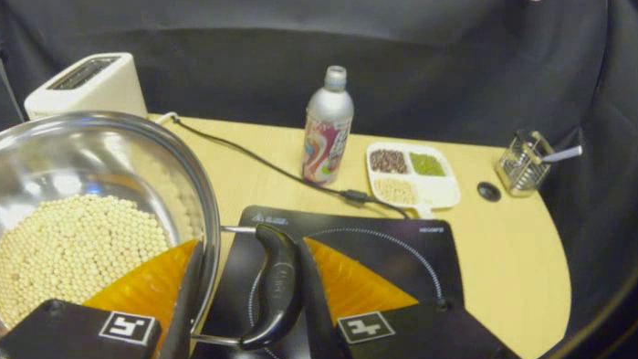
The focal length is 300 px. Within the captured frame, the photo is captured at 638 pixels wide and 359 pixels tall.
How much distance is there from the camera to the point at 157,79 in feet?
1.889

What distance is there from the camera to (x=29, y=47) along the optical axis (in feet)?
1.349

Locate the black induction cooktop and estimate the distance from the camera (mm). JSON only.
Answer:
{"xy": [389, 251], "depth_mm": 338}

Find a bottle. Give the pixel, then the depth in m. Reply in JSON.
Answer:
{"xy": [329, 125], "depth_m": 0.385}

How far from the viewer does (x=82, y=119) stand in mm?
175

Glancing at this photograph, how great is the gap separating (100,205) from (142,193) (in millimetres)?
41

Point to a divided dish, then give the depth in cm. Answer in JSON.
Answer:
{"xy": [448, 192], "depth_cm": 46.7}

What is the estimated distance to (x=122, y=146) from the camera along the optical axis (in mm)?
184

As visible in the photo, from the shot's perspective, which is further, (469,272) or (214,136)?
(214,136)

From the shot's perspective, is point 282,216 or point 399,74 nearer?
point 282,216

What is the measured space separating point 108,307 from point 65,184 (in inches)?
7.48

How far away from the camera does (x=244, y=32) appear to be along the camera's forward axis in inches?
20.25

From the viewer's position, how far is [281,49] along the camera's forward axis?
1.802ft

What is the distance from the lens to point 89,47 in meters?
0.471

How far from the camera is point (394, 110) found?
0.661m

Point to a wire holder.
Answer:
(520, 159)

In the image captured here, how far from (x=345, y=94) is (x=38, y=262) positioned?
0.395 meters

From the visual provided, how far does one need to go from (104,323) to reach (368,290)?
3.31 inches

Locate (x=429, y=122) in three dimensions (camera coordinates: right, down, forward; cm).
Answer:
(28.3, -14.5, 68.7)

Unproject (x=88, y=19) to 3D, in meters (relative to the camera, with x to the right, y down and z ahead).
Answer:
(-0.518, -0.409, 0.416)
